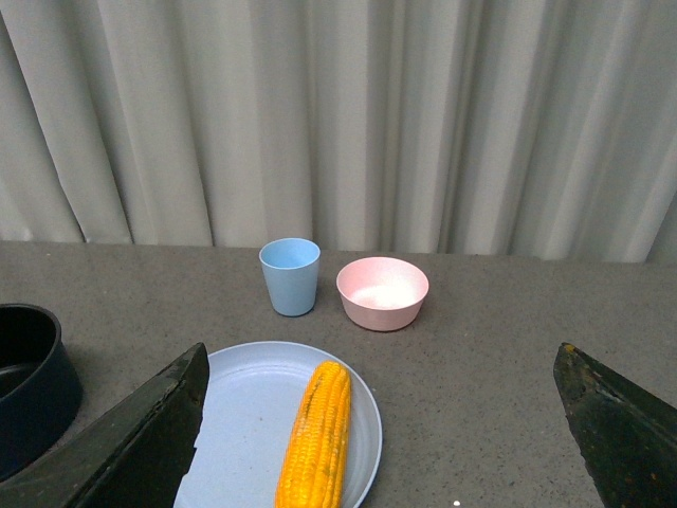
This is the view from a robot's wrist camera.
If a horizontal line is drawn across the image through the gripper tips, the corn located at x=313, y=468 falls below it.
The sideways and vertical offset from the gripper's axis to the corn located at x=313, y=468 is 2.7cm left and 22.7cm down.
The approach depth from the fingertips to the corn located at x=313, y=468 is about 12.0cm.
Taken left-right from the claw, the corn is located 2.7cm left.
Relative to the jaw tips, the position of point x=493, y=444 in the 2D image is lower.
